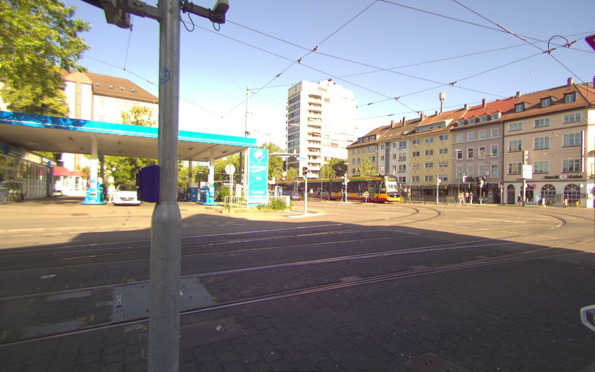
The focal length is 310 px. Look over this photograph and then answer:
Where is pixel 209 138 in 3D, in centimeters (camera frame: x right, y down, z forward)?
(-665, -354, 2244)

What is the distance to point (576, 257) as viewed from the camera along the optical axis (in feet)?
21.4

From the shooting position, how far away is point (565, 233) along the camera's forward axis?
34.0 feet

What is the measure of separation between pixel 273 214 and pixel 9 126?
17223 millimetres

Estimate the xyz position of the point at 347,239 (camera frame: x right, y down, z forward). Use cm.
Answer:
(129, 134, 829)

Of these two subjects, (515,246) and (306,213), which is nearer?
(515,246)

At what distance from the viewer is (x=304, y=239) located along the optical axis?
8.20 metres

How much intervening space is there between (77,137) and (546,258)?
27365mm

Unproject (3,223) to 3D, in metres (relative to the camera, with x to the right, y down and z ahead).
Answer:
(-11.29, 1.29, 11.62)

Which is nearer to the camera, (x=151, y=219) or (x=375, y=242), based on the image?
(x=375, y=242)

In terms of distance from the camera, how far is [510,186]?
184 ft

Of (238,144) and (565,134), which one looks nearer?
(238,144)

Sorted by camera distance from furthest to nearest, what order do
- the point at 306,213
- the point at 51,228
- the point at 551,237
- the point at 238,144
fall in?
the point at 238,144
the point at 306,213
the point at 51,228
the point at 551,237

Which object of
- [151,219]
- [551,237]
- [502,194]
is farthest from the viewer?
[502,194]

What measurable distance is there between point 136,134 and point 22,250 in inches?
622

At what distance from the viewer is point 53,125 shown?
17.9 m

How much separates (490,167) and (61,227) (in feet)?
210

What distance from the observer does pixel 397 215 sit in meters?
16.4

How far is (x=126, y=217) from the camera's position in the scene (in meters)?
14.2

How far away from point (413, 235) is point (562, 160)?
53.8 m

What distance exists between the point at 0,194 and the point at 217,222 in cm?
1603

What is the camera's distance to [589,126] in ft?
147

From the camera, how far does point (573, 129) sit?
1818 inches
